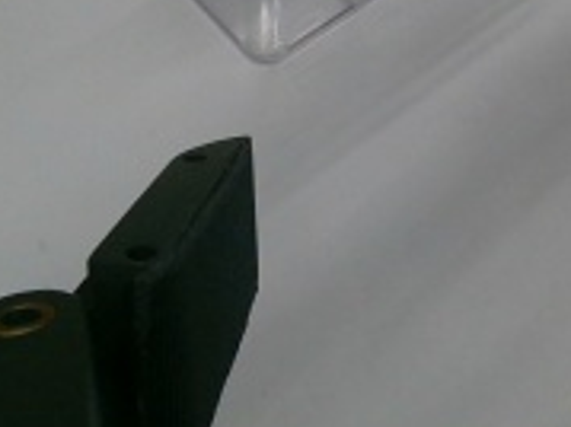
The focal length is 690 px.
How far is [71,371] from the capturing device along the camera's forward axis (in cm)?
6.8

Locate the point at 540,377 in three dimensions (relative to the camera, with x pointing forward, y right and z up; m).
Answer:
(0.204, 0.078, -0.050)

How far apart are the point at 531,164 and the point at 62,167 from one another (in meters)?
0.153

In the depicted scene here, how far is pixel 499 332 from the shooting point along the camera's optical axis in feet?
0.684

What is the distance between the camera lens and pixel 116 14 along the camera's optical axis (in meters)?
0.250

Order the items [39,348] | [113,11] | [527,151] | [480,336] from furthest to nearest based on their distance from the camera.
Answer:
1. [113,11]
2. [527,151]
3. [480,336]
4. [39,348]

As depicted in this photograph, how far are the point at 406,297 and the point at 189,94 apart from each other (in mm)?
99

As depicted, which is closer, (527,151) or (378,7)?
(527,151)

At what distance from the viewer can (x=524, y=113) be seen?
235 mm

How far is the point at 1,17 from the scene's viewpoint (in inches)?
9.82

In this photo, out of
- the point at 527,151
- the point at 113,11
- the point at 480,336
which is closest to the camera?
the point at 480,336

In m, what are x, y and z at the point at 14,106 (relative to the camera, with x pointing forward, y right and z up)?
(0.237, -0.085, 0.035)

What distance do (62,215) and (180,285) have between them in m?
0.157

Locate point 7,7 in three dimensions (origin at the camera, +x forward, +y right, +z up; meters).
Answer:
(0.251, -0.093, 0.071)

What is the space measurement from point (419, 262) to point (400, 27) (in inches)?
3.51

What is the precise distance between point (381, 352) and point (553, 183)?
0.272ft

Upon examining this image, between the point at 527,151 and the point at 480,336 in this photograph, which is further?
the point at 527,151

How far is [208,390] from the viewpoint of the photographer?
3.36 inches

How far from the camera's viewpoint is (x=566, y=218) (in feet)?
0.726

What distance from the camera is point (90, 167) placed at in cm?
23.0

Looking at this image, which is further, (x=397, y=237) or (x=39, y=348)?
(x=397, y=237)

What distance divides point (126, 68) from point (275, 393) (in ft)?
0.389

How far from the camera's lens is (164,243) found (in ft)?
0.261
